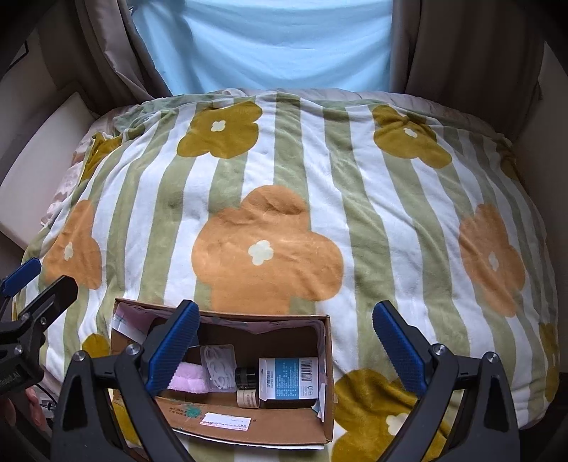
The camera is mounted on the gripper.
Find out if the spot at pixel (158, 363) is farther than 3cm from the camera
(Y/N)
Y.
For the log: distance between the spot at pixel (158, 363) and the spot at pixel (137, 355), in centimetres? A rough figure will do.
Roughly 1cm.
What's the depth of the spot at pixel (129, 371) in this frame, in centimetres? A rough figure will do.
Roughly 5cm.
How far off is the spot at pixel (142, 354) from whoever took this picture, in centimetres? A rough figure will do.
Roughly 6cm.
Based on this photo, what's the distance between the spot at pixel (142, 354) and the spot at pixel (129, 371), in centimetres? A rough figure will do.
Roughly 1cm.
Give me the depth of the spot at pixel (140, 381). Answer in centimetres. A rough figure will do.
Roughly 5cm.
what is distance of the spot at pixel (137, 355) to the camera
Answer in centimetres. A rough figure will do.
Roughly 6cm.
